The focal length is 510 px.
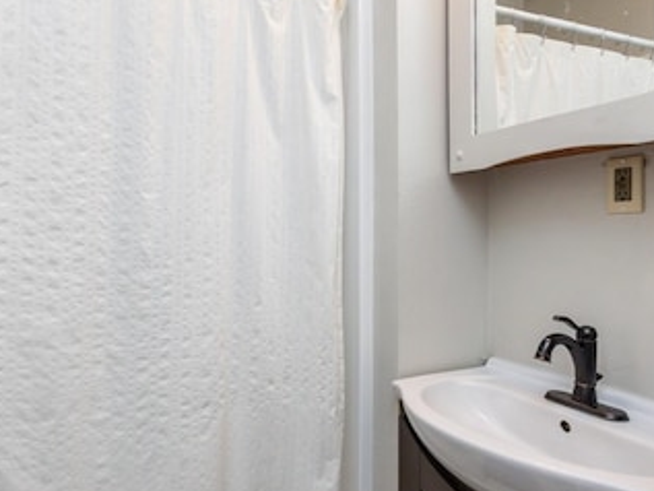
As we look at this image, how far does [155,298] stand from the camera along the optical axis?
3.61ft

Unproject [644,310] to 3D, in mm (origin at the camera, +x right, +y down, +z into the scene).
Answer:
(618, 127, 1067)

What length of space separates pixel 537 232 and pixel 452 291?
0.82 feet

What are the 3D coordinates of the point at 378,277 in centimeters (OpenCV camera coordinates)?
(12, 8, 133)

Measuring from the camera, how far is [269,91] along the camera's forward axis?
1244mm

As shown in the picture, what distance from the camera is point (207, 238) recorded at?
3.81 feet

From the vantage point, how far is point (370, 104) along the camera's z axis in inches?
52.9

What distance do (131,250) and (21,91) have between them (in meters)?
0.39

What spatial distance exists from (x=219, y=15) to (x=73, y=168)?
497mm

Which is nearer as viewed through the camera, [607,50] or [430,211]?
[607,50]

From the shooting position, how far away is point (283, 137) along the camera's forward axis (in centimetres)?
126

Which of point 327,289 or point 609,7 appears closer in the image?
point 609,7

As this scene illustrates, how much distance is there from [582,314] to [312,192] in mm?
676

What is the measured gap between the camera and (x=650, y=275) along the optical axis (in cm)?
106

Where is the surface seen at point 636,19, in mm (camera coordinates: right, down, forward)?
(563, -419, 986)

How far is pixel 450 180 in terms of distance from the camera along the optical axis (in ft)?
4.42

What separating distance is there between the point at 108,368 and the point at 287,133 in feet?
2.28

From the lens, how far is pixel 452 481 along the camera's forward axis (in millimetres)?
1063

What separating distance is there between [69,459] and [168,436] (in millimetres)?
204

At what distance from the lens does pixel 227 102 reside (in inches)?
46.7
